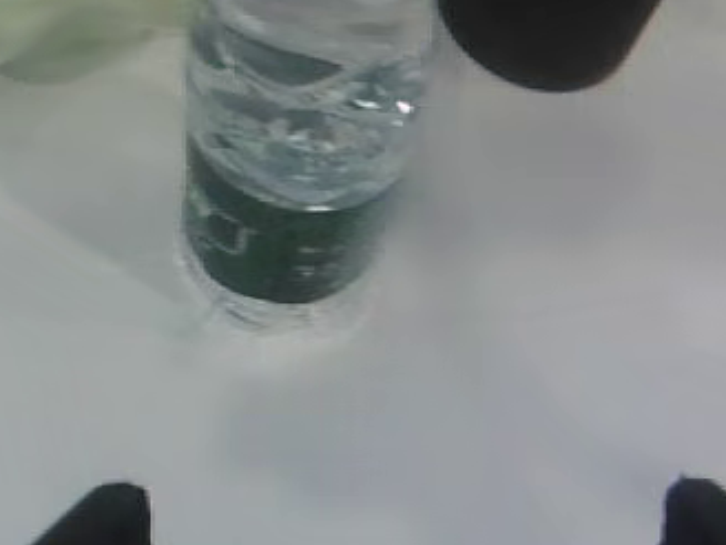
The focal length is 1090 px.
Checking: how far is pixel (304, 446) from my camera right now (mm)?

328

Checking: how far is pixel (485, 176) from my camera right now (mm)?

384

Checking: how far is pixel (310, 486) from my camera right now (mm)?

323

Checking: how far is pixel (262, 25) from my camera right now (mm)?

233

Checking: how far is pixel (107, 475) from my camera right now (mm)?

314

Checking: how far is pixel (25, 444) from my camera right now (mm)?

314

